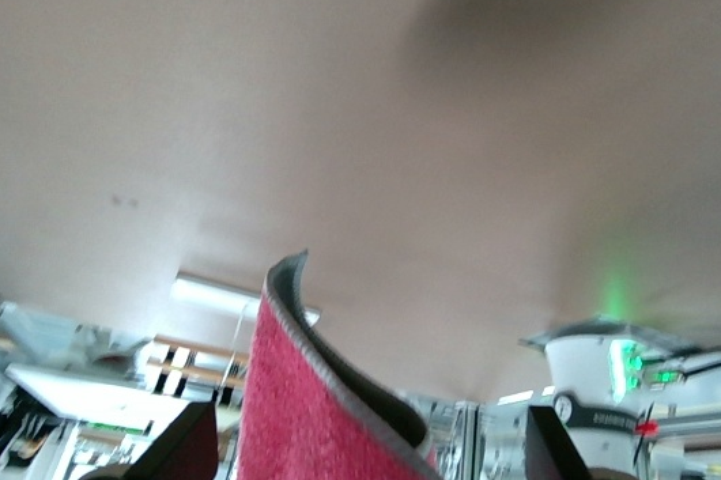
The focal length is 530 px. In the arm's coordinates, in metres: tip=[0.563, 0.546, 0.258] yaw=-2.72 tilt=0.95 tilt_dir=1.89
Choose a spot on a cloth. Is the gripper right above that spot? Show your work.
Cloth: at (313, 465)
Where the gripper would land: (376, 415)
Error right in the picture ≈ -0.020 m
Error up in the picture ≈ -0.015 m
Picture right, in the arm's axes = (cos(yaw), sin(yaw)) = (cos(-2.72), sin(-2.72)) = (-0.912, -0.409)
Picture up, in the arm's axes = (-sin(yaw), cos(yaw)) = (0.409, -0.912)
Move = error right · picture right + error up · picture up = -0.020 · (-0.912, -0.409) + (-0.015) · (0.409, -0.912) = (0.012, 0.022) m
Goal = tip + move = (0.563, 0.546) + (0.012, 0.022) = (0.575, 0.568) m
Length of the move = √(0.012² + 0.022²) = 0.025 m
Lined up (within 0.02 m)? 0.025 ≥ 0.02, so no
